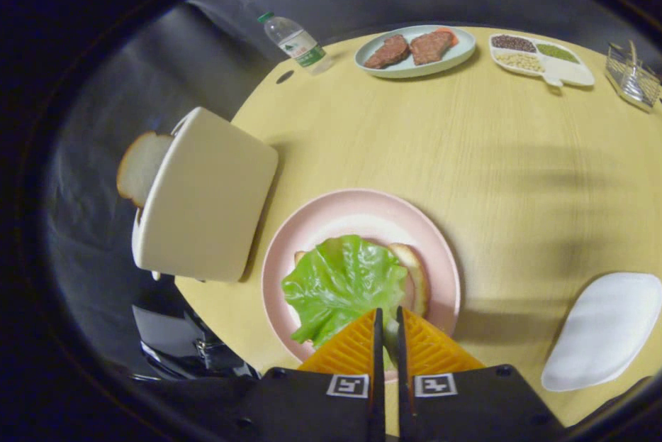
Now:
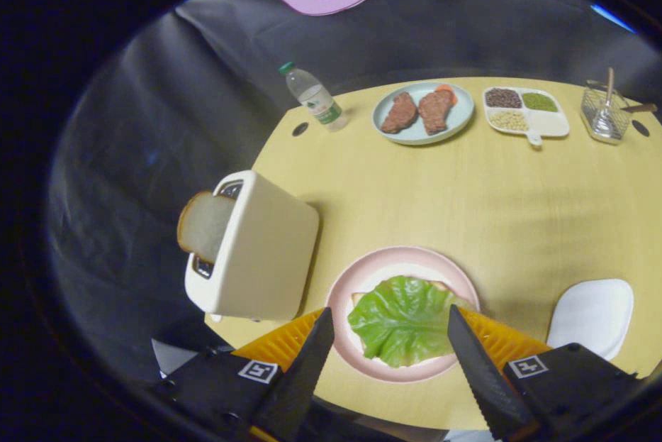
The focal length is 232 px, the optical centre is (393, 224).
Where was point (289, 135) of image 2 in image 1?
[273, 83]
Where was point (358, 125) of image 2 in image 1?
[342, 67]
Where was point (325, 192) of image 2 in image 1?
[293, 133]
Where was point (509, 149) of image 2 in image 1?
[519, 89]
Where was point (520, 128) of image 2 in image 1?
[534, 69]
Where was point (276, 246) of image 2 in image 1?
[215, 191]
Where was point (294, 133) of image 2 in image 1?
[278, 81]
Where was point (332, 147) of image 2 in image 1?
[310, 89]
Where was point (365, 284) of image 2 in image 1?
[312, 241]
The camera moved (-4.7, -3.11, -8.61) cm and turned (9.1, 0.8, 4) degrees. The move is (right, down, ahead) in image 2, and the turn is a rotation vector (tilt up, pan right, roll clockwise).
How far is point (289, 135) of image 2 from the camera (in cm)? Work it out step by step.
Match in image 1: (273, 83)
Lens distortion: too large to triangulate
Depth ≈ 58.5 cm
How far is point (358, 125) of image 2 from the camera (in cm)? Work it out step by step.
Match in image 1: (342, 67)
Lens distortion: too large to triangulate
Depth ≈ 49.1 cm
